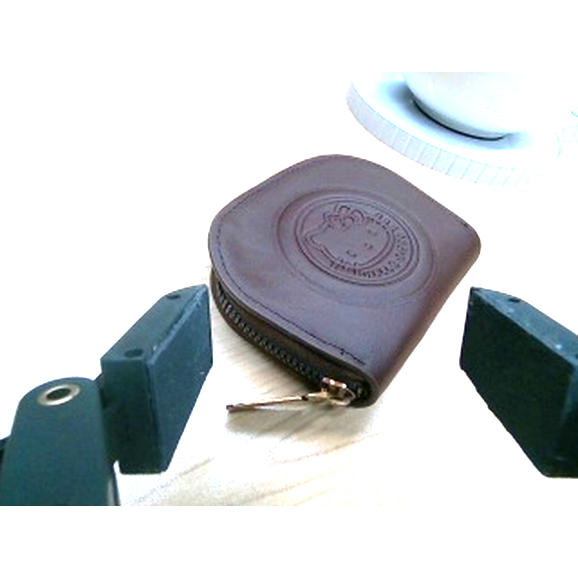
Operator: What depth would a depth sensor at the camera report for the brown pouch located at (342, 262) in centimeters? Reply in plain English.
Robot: About 14.3 cm from the camera.
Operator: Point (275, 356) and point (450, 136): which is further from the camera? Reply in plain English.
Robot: The farther one is point (450, 136).
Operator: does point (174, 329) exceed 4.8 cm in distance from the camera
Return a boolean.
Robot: true
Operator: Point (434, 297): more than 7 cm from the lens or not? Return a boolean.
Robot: true
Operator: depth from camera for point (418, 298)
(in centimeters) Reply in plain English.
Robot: Roughly 13.9 cm.
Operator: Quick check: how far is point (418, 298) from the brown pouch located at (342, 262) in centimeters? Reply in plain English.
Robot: Just about 3.0 cm.
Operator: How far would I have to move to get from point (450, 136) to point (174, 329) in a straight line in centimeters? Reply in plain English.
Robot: ~25.2 cm
